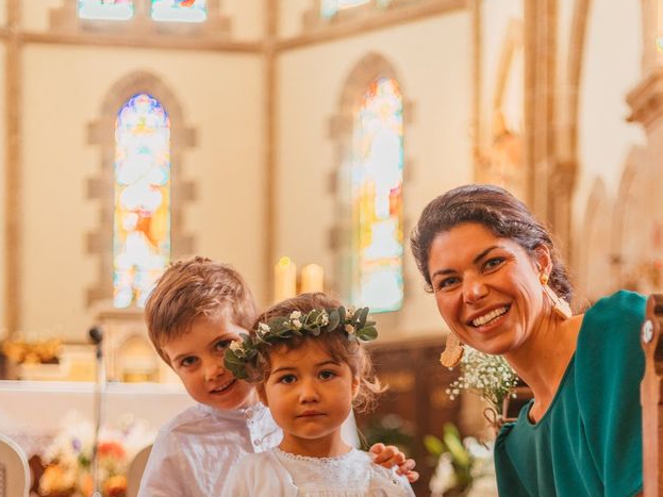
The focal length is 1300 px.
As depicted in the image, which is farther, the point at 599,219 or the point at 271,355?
the point at 599,219

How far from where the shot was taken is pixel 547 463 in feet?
7.78

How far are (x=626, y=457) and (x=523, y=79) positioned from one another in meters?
8.59

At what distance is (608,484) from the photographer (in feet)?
6.73

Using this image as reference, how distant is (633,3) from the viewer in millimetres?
7660

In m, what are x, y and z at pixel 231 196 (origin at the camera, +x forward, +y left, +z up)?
(14.62, 1.12, 0.59)

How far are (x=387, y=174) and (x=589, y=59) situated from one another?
4.78 metres

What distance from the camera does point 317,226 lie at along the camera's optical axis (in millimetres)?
14117

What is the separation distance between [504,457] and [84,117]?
12549 millimetres

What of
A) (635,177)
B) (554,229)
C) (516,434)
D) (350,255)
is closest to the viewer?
(516,434)

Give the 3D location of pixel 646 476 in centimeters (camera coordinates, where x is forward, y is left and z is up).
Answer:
(184, -44, -32)

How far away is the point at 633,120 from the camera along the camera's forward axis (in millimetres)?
7012

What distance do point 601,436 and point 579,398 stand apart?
0.07m

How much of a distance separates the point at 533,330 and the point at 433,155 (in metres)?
10.6

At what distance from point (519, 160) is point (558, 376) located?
8444mm

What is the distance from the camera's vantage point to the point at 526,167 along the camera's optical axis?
1006cm

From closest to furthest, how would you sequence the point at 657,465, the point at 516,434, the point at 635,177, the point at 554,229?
1. the point at 657,465
2. the point at 516,434
3. the point at 635,177
4. the point at 554,229

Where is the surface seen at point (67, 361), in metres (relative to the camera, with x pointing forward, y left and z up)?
(12.52, 2.54, -1.09)

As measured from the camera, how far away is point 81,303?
1410cm

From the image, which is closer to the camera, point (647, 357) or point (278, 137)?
point (647, 357)

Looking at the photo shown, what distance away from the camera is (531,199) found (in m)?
9.95

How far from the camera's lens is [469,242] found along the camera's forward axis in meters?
2.33

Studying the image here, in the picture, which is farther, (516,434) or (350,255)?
(350,255)
